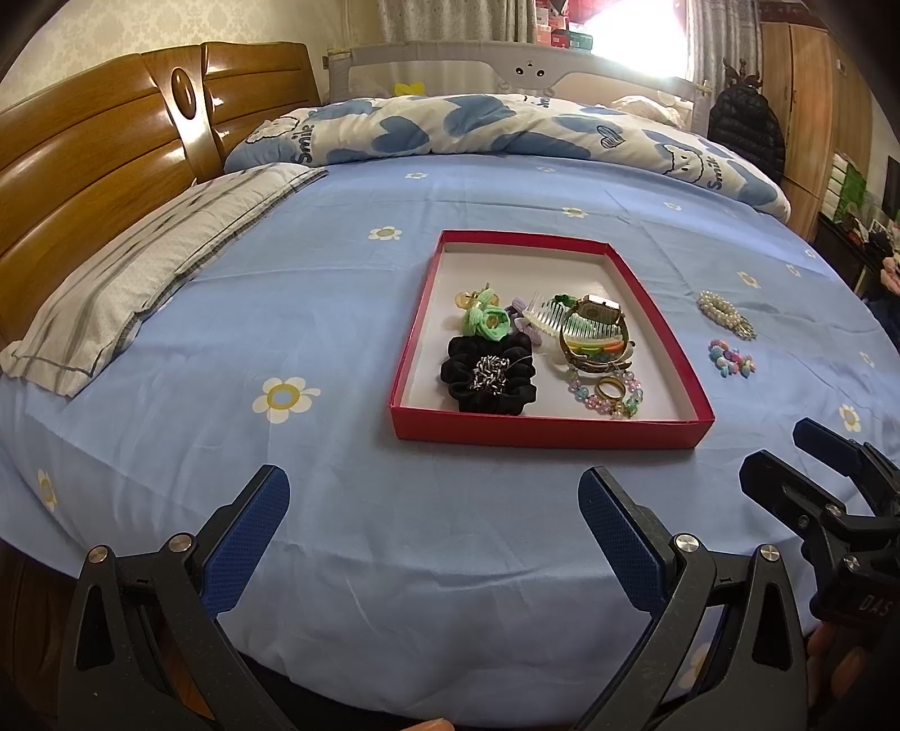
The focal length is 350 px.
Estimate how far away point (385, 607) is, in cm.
13.6
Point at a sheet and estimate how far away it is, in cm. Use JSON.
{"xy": [423, 580], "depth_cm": 14.6}
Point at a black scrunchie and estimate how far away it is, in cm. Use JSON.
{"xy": [457, 371], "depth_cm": 22.7}
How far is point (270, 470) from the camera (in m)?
0.10
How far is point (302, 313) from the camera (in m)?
0.32
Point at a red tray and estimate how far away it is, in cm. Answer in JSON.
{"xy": [470, 262], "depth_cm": 38.1}
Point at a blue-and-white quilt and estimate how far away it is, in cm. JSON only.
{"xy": [351, 130], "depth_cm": 75.0}
